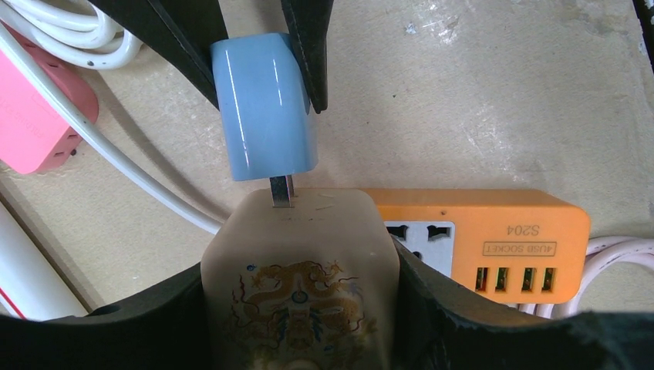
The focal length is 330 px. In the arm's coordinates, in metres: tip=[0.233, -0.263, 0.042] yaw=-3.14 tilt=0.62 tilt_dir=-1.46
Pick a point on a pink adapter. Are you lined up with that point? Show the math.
Pink adapter: pixel (39, 140)
Going straight down, the gripper lands at: (314, 242)
Offset right in the picture ≈ -0.136 m
Offset up in the picture ≈ 0.042 m
Picture right, in the arm's axes = (cos(yaw), sin(yaw)) = (cos(-3.14), sin(-3.14)) = (-1.000, -0.002)
Picture up, in the arm's axes = (-sin(yaw), cos(yaw)) = (0.002, -1.000)
Move = offset right * picture right + offset up * picture up = -0.136 * (-1.000, -0.002) + 0.042 * (0.002, -1.000) = (0.136, -0.042) m
New position = tip + move = (0.233, -0.263) + (0.136, -0.042) = (0.369, -0.305) m
Length of the move = sqrt(0.136^2 + (-0.042)^2) = 0.142 m
Lined up (within 0.02 m)? 0.142 >= 0.02, so no
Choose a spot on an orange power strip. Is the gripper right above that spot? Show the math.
Orange power strip: pixel (520, 237)
Going straight down, the gripper lands at: (314, 242)
Offset right in the picture ≈ 0.093 m
Offset up in the picture ≈ 0.003 m
Picture right, in the arm's axes = (cos(yaw), sin(yaw)) = (cos(-3.14), sin(-3.14)) = (-1.000, -0.002)
Picture up, in the arm's axes = (-sin(yaw), cos(yaw)) = (0.002, -1.000)
Move = offset right * picture right + offset up * picture up = 0.093 * (-1.000, -0.002) + 0.003 * (0.002, -1.000) = (-0.093, -0.003) m
New position = tip + move = (0.233, -0.263) + (-0.093, -0.003) = (0.140, -0.266) m
Length of the move = sqrt((-0.093)^2 + (-0.003)^2) = 0.093 m
Lined up (within 0.02 m)? 0.093 >= 0.02, so no
